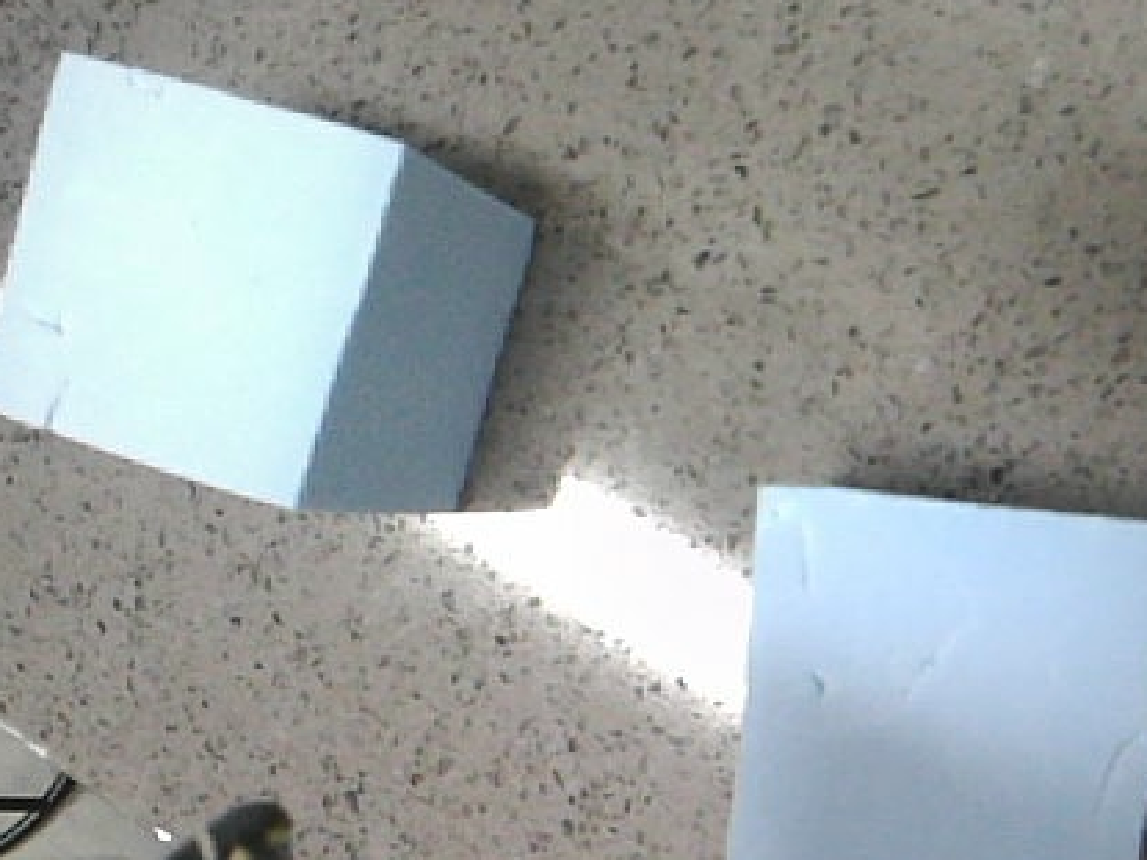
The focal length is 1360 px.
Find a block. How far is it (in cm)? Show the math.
Pixel: (258, 302)
Edges: (202, 480), (306, 116)
Apparent span = sqrt((306 - 202)^2 + (480 - 116)^2) = 379 px
True span ≈ 5.8 cm
Distance from the camera = focal length * true span / apparent span = 1360 * 5.8 / 379 = 20.8 cm
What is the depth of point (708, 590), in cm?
25.7
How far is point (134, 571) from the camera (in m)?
0.28
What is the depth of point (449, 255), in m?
0.23
